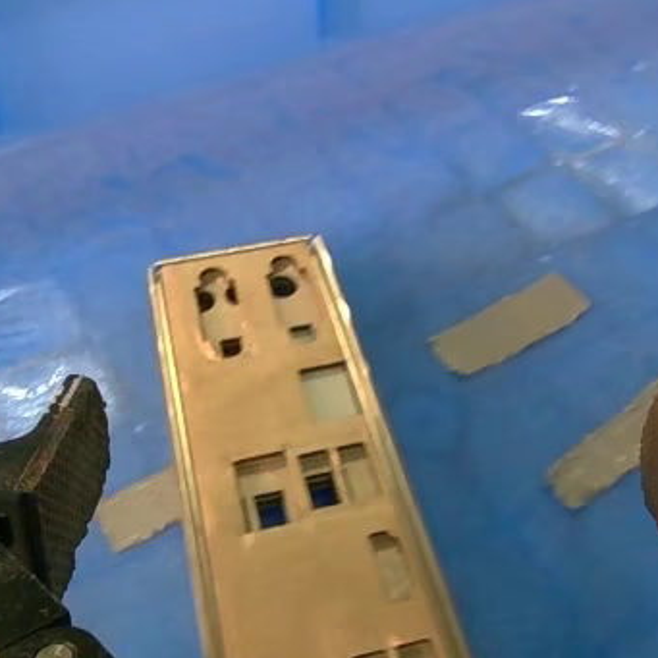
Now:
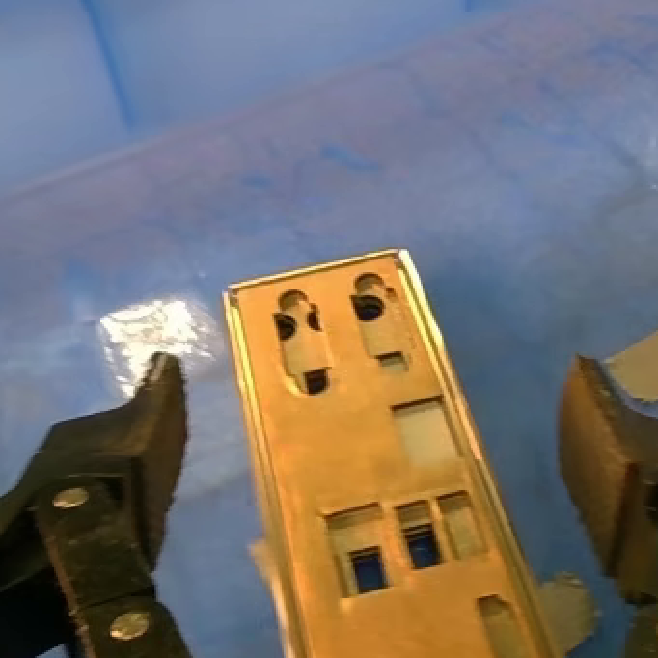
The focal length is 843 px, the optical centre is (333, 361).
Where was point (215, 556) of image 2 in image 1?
hidden
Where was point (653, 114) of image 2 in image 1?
[480, 134]
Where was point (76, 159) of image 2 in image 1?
out of view
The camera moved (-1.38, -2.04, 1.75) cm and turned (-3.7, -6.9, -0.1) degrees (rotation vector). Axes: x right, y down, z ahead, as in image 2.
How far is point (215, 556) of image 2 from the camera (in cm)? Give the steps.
Same point in image 1: hidden, so can't triangulate
Depth ≈ 18.8 cm
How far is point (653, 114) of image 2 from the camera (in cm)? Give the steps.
Same point in image 1: (480, 134)
Lens distortion: small
With the camera's turn undone = (480, 134) rotated by (3.7, 6.9, 0.1) degrees = (592, 67)
Disparity in x = 592 - 653 = -61 px
Pixels from centre = 592 - 333 = 259 px
Depth = (focal length × move right - pixels from centre × move ahead) / disparity = (843 × (-1.38) - 259 × 1.75) / (-61) = (-1163.34 - 453.25) / (-61) = -1616.59 / (-61) = 26.5 cm
